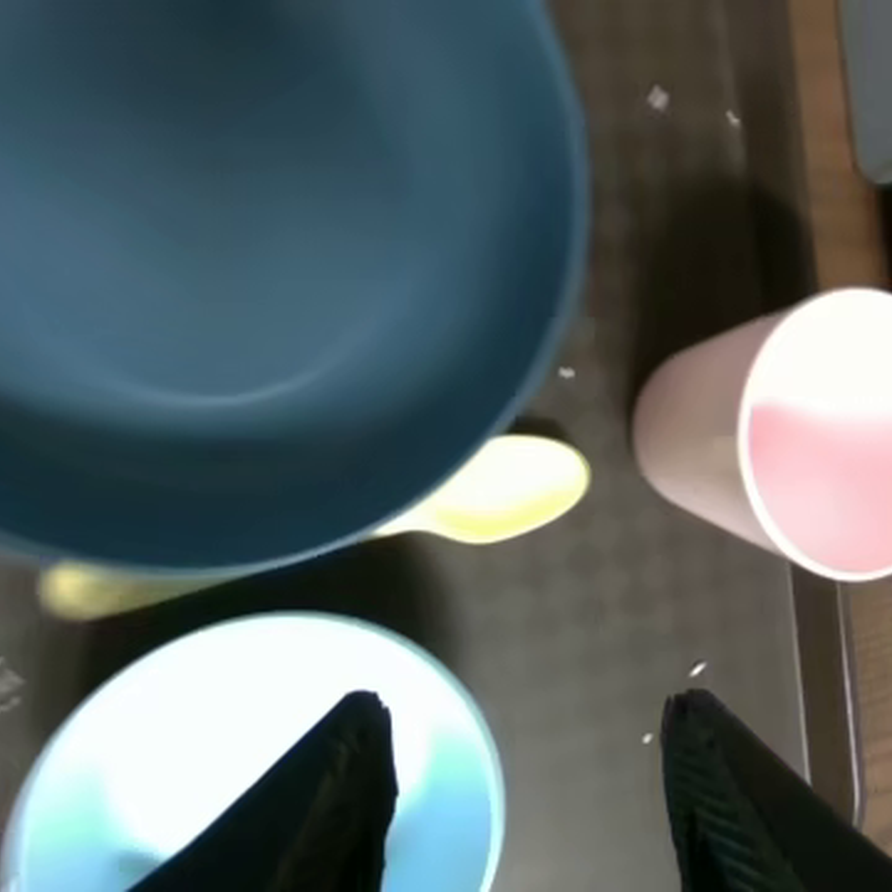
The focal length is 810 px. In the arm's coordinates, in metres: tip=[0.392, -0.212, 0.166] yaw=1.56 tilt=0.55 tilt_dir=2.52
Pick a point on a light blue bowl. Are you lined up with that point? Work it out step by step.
Light blue bowl: at (187, 727)
Spot straight below the gripper: (338, 546)
Gap right in the image ≈ -0.043 m
Gap up in the image ≈ -0.049 m
Image right, in the arm's axes = (cos(yaw), sin(yaw)) = (cos(1.56), sin(1.56)) = (0.011, 1.000)
Image up, in the arm's axes = (-sin(yaw), cos(yaw)) = (-1.000, 0.011)
Move = gap right × image right + gap up × image up = -0.043 × (0.011, 1.000) + (-0.049) × (-1.000, 0.011) = (0.049, -0.044) m
Goal = tip + move = (0.392, -0.212) + (0.049, -0.044) = (0.441, -0.256) m
Length of the move = √(0.049² + (-0.044)²) = 0.066 m
Lined up (within 0.02 m)? 0.066 ≥ 0.02, so no
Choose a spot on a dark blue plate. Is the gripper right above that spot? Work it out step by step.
Dark blue plate: at (154, 244)
Spot straight below the gripper: (338, 546)
Gap right in the image ≈ -0.053 m
Gap up in the image ≈ 0.089 m
Image right, in the arm's axes = (cos(yaw), sin(yaw)) = (cos(1.56), sin(1.56)) = (0.011, 1.000)
Image up, in the arm's axes = (-sin(yaw), cos(yaw)) = (-1.000, 0.011)
Move = gap right × image right + gap up × image up = -0.053 × (0.011, 1.000) + 0.089 × (-1.000, 0.011) = (-0.090, -0.052) m
Goal = tip + move = (0.392, -0.212) + (-0.090, -0.052) = (0.302, -0.264) m
Length of the move = √((-0.090)² + (-0.052)²) = 0.104 m
Lined up (within 0.02 m)? 0.104 ≥ 0.02, so no
